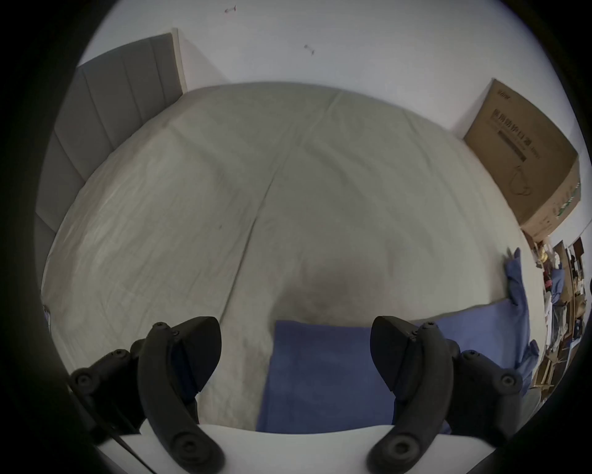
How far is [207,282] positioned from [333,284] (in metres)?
0.12

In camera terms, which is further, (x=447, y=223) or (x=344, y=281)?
(x=447, y=223)

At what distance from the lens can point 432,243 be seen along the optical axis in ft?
0.63

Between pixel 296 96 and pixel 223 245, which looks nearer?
pixel 223 245

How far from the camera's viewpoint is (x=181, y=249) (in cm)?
16.3

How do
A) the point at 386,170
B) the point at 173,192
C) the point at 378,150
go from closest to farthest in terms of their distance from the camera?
the point at 173,192 → the point at 386,170 → the point at 378,150

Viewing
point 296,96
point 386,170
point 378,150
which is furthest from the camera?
point 296,96

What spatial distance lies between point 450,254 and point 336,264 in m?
0.18

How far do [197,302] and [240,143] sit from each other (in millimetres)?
250

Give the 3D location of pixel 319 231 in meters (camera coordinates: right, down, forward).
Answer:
(0.025, -0.007, 0.186)

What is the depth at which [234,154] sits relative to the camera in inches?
9.62

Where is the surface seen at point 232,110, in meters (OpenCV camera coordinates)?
(-0.158, -0.315, 0.342)

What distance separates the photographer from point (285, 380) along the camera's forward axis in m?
0.11

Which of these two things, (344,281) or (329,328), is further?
(344,281)

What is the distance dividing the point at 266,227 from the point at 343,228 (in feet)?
0.28

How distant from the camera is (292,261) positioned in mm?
168

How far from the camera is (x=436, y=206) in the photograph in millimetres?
228

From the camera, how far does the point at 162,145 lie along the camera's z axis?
10.40 inches

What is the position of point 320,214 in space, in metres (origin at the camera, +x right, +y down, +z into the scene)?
(0.028, -0.027, 0.197)

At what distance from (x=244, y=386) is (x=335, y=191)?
23.5cm

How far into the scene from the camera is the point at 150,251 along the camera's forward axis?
0.16 meters

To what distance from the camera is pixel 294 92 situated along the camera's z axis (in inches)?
17.69

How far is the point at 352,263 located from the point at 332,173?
5.22 inches
